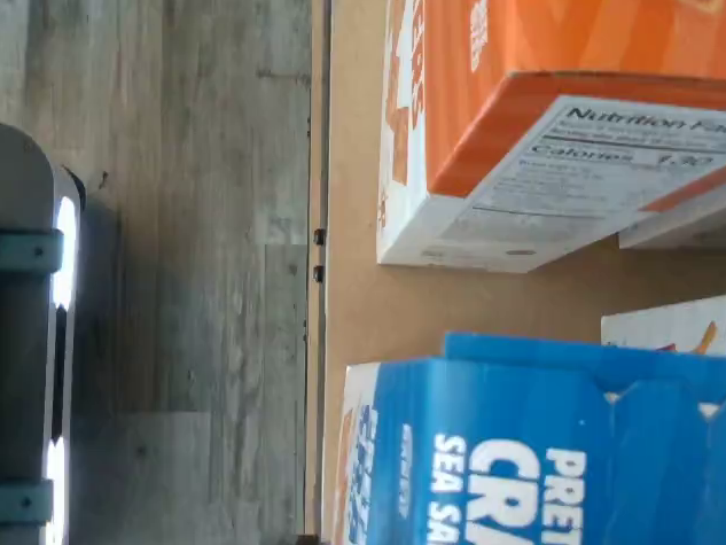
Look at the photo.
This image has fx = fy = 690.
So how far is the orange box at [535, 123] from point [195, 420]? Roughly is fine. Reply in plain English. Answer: Looks like 0.93 m.
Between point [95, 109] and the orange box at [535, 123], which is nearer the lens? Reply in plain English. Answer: Closer: the orange box at [535, 123]
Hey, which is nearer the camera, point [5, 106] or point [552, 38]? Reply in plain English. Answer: Point [552, 38] is closer.
